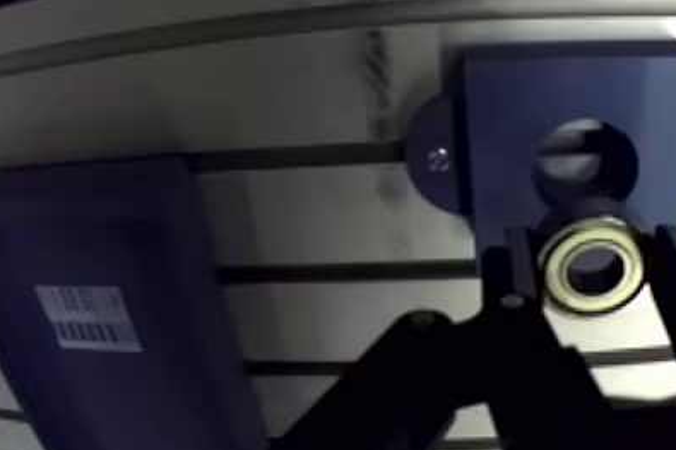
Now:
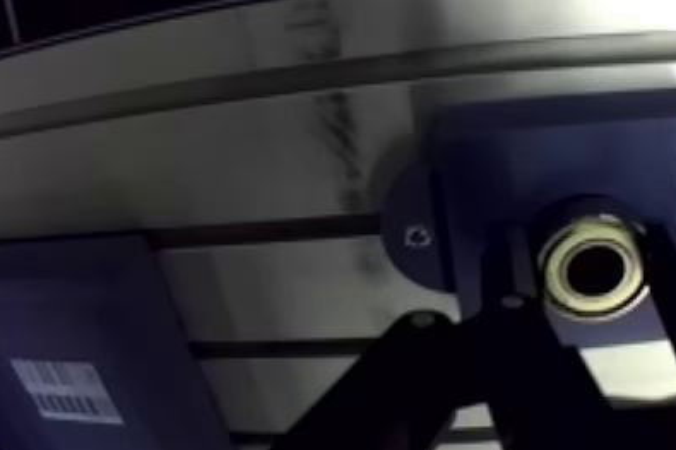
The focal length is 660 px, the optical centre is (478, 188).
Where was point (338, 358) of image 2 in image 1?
[356, 283]
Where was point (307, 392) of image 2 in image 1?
[323, 318]
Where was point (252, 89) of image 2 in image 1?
[298, 26]
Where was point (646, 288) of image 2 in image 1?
moved
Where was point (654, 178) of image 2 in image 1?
[647, 110]
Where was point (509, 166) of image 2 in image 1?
[524, 93]
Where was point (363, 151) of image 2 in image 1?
[394, 83]
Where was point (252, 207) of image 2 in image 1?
[289, 133]
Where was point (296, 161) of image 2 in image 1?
[334, 91]
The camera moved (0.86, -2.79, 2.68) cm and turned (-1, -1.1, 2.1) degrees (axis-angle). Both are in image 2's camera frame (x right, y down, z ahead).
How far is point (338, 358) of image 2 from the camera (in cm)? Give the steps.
Match in image 1: (356, 283)
Lens distortion: too large to triangulate
Depth ≈ 23.4 cm
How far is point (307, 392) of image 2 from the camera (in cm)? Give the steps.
Match in image 1: (323, 318)
Lens distortion: too large to triangulate
Depth ≈ 24.1 cm
